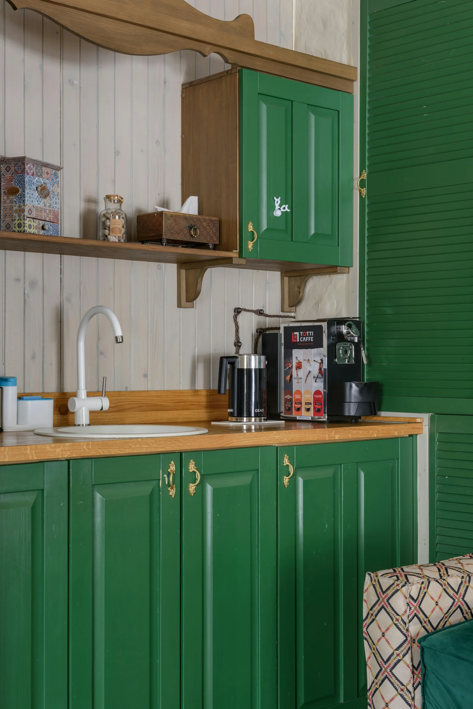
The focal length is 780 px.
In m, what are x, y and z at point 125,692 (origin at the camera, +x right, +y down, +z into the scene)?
(-0.28, 0.85, 1.96)

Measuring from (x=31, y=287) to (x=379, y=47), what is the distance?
5.12ft

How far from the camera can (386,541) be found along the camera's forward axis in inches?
103

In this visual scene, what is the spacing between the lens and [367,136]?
9.52 ft

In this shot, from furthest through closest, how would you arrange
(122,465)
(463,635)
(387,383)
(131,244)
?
(387,383)
(131,244)
(122,465)
(463,635)

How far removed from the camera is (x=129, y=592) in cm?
198

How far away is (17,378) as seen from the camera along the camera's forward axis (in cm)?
237

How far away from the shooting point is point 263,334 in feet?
9.81

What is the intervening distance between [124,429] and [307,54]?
1504mm

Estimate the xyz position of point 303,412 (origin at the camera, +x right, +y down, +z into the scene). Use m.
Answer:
(0.24, 0.21, 2.80)

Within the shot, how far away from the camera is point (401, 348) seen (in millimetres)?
2791

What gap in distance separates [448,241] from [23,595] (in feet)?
5.78

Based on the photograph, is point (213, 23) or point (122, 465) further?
point (213, 23)

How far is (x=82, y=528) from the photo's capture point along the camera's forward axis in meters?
1.90

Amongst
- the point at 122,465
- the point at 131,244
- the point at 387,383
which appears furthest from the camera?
the point at 387,383

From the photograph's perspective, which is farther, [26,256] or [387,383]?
[387,383]

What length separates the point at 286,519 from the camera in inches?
91.5

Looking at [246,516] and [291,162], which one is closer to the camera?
[246,516]

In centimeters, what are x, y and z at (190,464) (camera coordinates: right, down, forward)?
(-13, 30, 211)

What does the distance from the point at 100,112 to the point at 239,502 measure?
53.8 inches

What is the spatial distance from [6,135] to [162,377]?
3.11ft

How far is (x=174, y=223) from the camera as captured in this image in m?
2.48

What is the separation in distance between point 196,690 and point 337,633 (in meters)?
0.56
